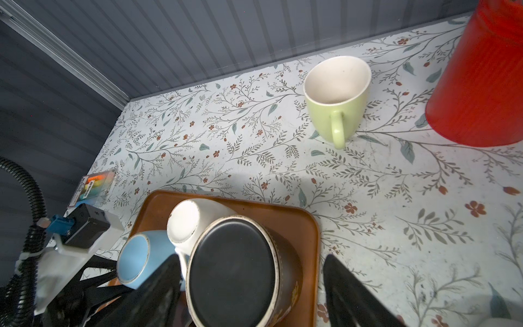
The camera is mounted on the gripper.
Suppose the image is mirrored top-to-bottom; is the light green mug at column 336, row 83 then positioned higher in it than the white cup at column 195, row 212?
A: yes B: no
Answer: B
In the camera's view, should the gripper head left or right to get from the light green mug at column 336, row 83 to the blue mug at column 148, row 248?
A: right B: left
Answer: B
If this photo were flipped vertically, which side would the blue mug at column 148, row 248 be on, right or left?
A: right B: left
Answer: B
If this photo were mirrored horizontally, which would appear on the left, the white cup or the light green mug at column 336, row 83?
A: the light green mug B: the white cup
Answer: A
